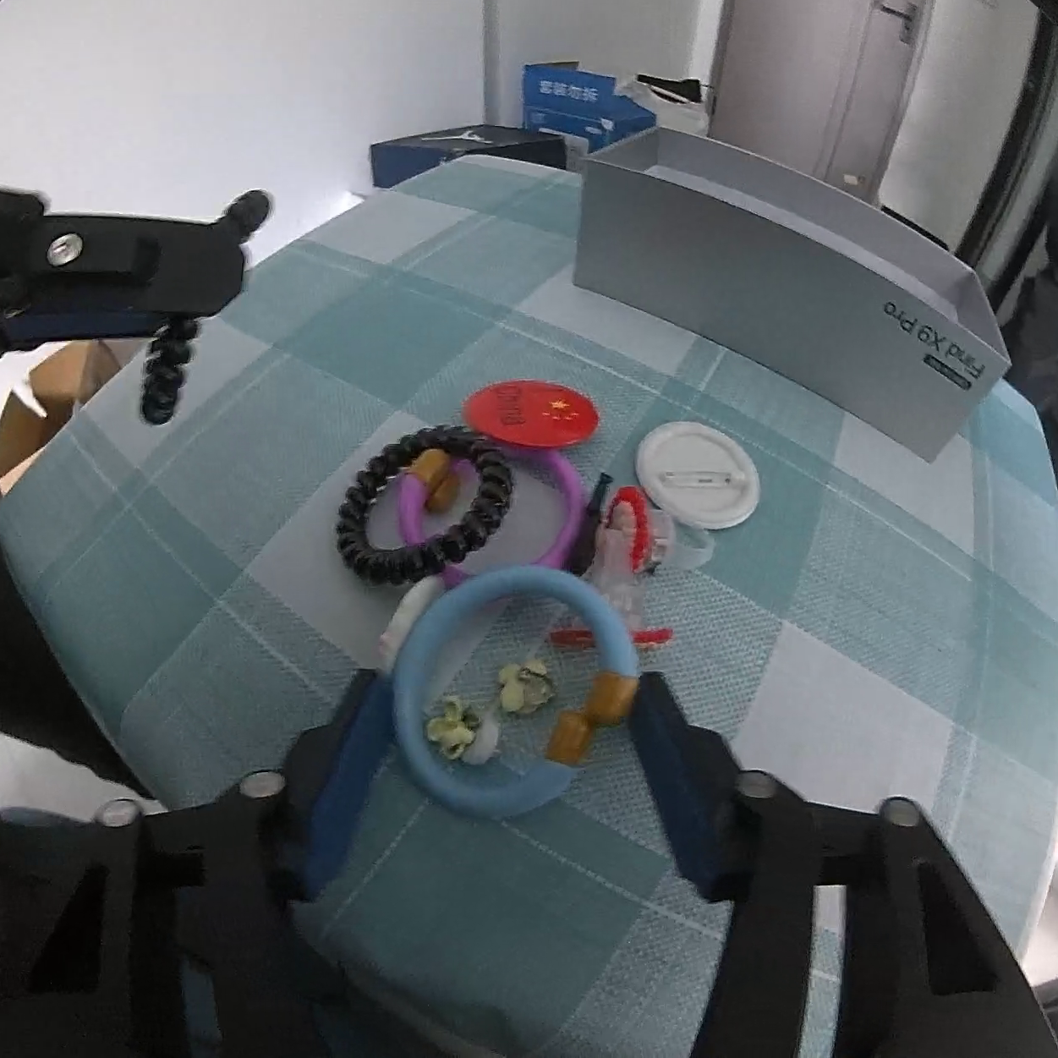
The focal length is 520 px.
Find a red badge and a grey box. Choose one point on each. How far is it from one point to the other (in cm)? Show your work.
Red badge: at (523, 414), depth ≈ 16.1 cm
Grey box: at (707, 235), depth ≈ 16.1 cm
Offset across the image ≈ 10.3 cm
Depth offset = 16.1 - 16.1 = 0.0 cm
Distance = sqrt(offset across the image^2 + depth offset^2) = sqrt(10.3^2 + 0.0^2) = 10.3 cm
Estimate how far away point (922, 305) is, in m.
0.128
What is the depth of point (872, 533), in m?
0.153
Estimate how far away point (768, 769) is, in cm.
11.6
